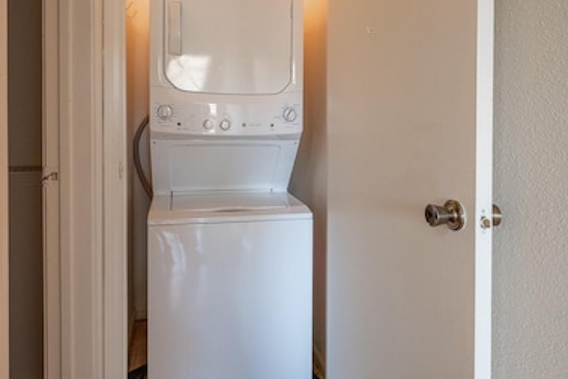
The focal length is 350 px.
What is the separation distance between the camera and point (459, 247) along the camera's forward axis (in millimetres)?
746

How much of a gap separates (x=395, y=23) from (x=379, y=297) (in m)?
0.77

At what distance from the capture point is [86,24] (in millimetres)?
979

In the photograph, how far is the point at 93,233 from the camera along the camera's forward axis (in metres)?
1.10

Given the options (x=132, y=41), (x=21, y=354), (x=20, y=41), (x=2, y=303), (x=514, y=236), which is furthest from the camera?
(x=132, y=41)

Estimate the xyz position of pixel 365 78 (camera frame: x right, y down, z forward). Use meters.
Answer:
(0.25, -0.35, 1.09)

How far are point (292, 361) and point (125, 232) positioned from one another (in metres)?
0.93

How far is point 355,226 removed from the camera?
1210 millimetres

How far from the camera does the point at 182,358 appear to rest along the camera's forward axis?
4.94 feet

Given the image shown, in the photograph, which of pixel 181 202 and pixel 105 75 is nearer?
pixel 105 75

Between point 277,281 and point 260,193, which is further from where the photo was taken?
point 260,193

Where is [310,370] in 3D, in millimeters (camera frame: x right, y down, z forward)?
(112, 807, 1690)

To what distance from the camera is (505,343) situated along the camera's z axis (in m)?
0.78

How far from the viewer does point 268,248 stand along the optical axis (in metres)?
1.56

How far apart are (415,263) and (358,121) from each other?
1.59 feet

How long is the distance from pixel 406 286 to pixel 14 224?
1.54 meters

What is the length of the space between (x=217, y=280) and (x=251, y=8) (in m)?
1.25

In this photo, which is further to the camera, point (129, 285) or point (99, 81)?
point (129, 285)

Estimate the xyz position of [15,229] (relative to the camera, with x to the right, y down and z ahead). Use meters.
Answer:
(-1.13, 0.16, 1.46)

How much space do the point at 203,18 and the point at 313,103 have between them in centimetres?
77

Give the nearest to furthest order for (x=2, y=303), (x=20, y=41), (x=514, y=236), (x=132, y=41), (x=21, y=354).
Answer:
(x=2, y=303)
(x=514, y=236)
(x=20, y=41)
(x=21, y=354)
(x=132, y=41)

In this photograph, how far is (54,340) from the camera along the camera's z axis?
108 centimetres

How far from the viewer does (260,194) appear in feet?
6.21
